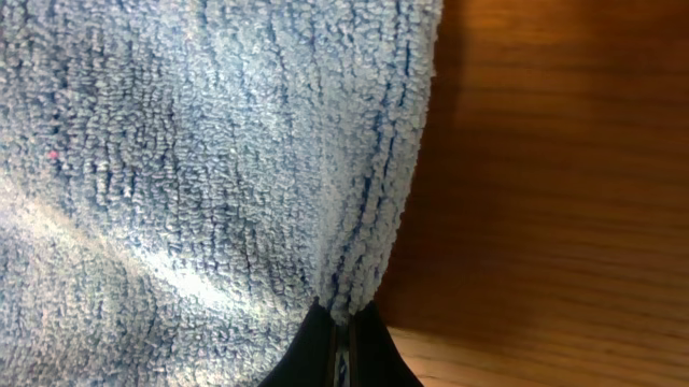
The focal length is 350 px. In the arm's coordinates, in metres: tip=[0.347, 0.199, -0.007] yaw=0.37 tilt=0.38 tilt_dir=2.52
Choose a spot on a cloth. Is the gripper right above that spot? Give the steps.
Cloth: at (211, 119)
Going straight down, the gripper lands at: (342, 316)
Error right in the picture: about -0.035 m
Error up in the picture: about 0.053 m
Picture right, in the arm's axes = (cos(yaw), sin(yaw)) = (cos(0.37), sin(0.37)) = (0.932, 0.362)
Picture up, in the arm's axes = (-sin(yaw), cos(yaw)) = (-0.362, 0.932)
Move = error right * picture right + error up * picture up = -0.035 * (0.932, 0.362) + 0.053 * (-0.362, 0.932) = (-0.052, 0.037) m
Target = tip + move = (0.347, 0.199) + (-0.052, 0.037) = (0.295, 0.236) m
Length of the move = sqrt((-0.052)^2 + 0.037^2) = 0.064 m
Lined up (within 0.02 m)? 0.064 >= 0.02, so no
